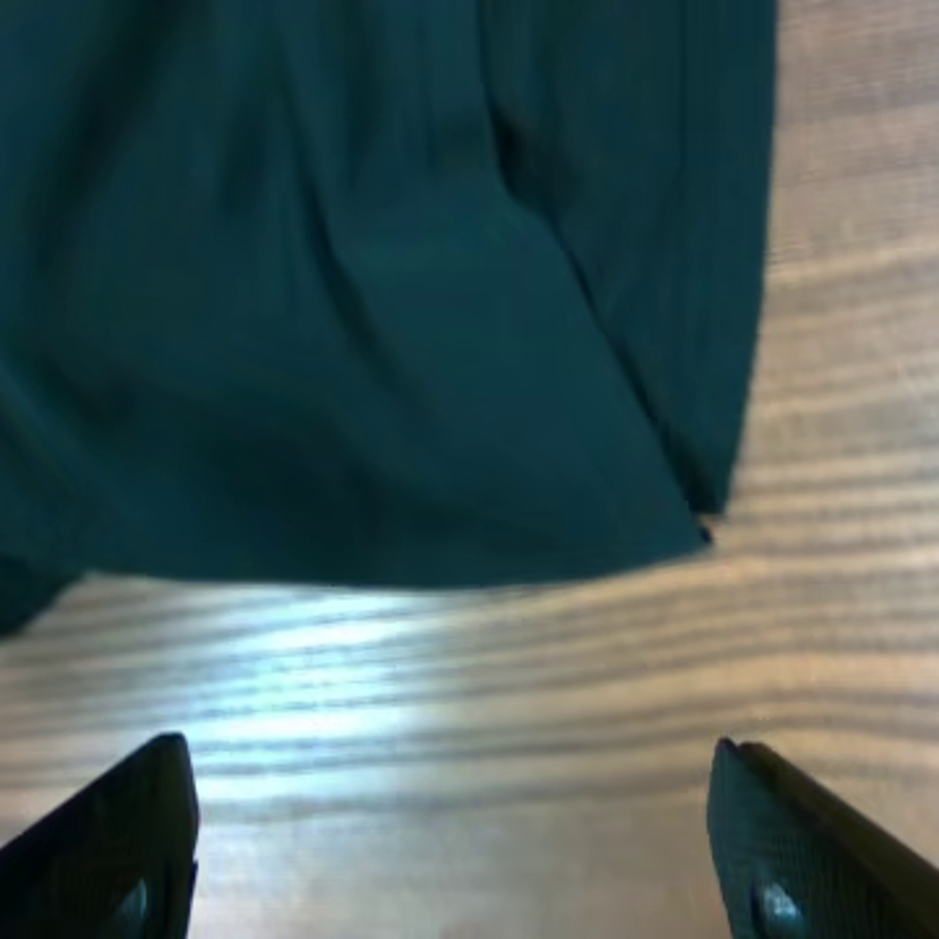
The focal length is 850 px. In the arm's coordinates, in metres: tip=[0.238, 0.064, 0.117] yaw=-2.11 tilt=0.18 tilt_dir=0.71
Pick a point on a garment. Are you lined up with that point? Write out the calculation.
Garment: pixel (163, 288)
Going straight down, the gripper lands at: (561, 426)
Gap right in the image: about -0.104 m
Gap up in the image: about 0.031 m
Image right, in the arm's axes = (cos(yaw), sin(yaw)) = (cos(-2.11), sin(-2.11)) = (-0.513, -0.858)
Image up, in the arm's axes = (-sin(yaw), cos(yaw)) = (0.858, -0.513)
Move = gap right * image right + gap up * image up = -0.104 * (-0.513, -0.858) + 0.031 * (0.858, -0.513) = (0.080, 0.073) m
Target = tip + move = (0.238, 0.064) + (0.080, 0.073) = (0.318, 0.137) m
Distance to move = sqrt(0.080^2 + 0.073^2) = 0.108 m
Lined up (within 0.02 m)? 0.108 >= 0.02, so no
